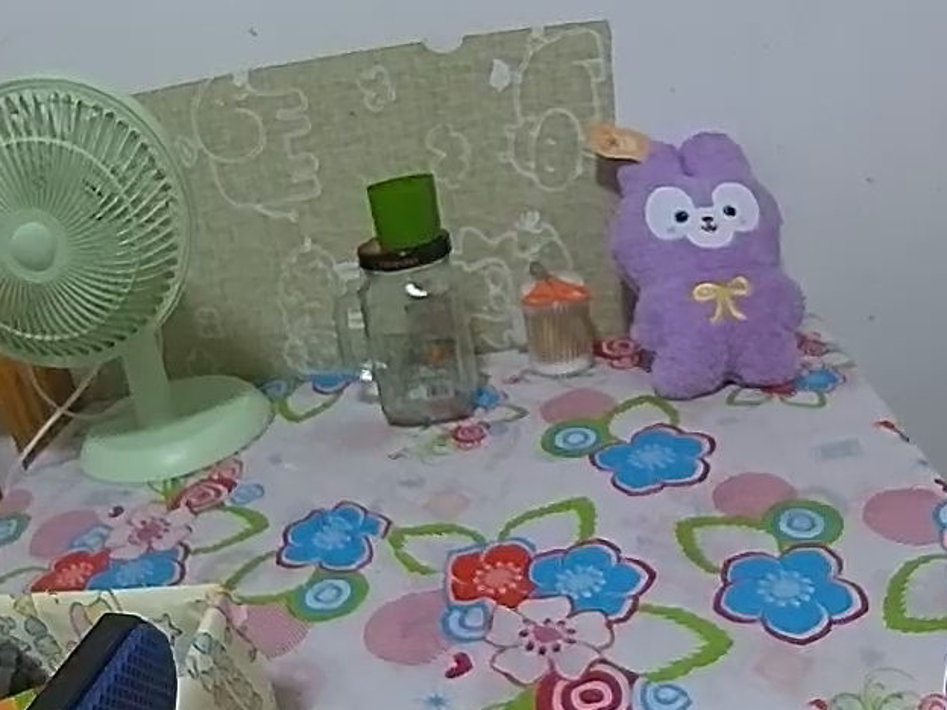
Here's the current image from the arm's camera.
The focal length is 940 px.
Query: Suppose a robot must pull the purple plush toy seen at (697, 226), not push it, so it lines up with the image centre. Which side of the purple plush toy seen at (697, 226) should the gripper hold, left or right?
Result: Left
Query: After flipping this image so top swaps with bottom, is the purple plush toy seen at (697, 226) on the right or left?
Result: Right
